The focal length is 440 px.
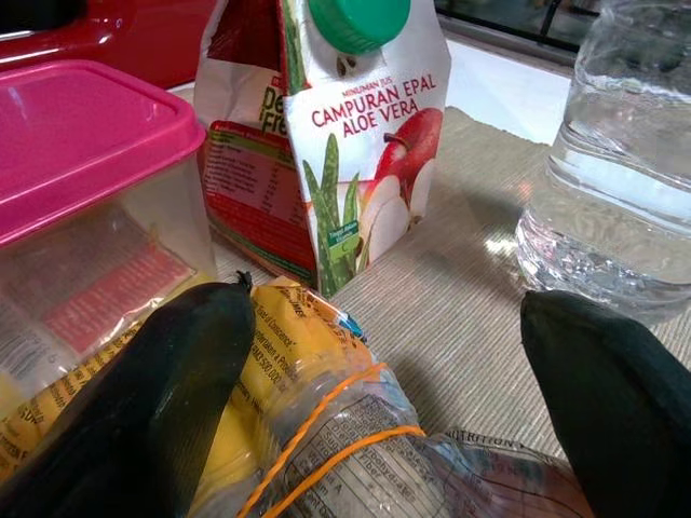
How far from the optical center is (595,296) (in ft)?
0.464

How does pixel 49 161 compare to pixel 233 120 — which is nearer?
pixel 49 161

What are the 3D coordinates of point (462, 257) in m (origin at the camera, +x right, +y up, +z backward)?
(0.046, 0.001, -0.175)

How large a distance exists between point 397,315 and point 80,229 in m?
0.098

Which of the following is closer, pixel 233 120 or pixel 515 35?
pixel 233 120

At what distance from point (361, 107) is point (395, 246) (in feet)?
0.198

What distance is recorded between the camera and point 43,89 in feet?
0.407

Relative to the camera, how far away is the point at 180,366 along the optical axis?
0.213 ft

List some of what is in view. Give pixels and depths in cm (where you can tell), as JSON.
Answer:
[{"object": "snack packet", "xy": [325, 433], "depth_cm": 8.3}, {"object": "pink-lidded clear container", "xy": [87, 141]}]

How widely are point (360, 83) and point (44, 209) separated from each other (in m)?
0.092

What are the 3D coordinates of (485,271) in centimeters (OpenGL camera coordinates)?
(5.3, -0.4, -17.1)

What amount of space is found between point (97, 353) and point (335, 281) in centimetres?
7.5

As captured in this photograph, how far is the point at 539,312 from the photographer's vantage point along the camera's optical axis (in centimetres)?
9.2

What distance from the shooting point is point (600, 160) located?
127 mm

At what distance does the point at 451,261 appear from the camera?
0.565 feet

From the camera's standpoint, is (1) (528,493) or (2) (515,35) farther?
(2) (515,35)

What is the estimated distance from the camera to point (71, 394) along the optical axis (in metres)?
0.102

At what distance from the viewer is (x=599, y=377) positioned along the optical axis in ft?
0.232
